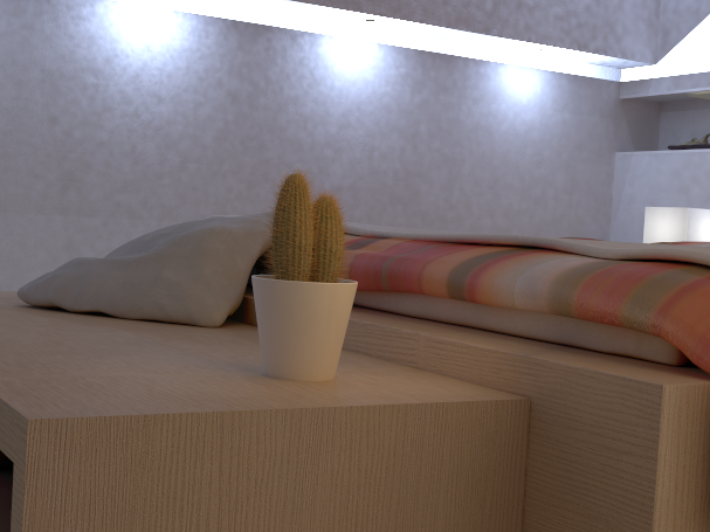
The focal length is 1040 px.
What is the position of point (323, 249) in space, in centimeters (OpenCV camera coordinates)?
(-4, -2, 139)

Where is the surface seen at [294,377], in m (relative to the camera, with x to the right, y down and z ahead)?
(-0.08, 0.15, 1.35)

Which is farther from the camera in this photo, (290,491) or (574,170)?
(574,170)

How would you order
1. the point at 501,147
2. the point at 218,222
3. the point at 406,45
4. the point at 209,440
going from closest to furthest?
the point at 209,440 < the point at 218,222 < the point at 406,45 < the point at 501,147

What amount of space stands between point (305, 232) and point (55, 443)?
0.47 m

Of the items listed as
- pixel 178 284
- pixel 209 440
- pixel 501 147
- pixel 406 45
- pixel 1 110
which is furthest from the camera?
pixel 501 147

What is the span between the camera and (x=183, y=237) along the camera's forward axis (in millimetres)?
2033

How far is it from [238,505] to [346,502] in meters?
0.14

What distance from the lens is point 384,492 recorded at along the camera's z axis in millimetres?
1229

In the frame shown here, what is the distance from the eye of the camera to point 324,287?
1334 millimetres

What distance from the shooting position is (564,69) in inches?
201

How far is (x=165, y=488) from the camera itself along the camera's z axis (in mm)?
1079

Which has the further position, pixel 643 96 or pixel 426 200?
pixel 643 96

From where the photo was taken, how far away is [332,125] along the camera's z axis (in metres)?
4.44

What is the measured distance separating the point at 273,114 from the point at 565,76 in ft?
5.33

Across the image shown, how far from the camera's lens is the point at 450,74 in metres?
4.75

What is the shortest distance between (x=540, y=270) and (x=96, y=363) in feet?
2.09

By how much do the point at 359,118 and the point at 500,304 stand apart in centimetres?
306

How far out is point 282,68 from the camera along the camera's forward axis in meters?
4.29

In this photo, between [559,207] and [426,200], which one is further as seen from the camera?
[559,207]

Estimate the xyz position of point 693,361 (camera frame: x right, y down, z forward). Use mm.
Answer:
(396, 113, 1245)

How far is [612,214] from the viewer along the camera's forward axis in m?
5.34

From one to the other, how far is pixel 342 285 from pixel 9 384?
432 mm
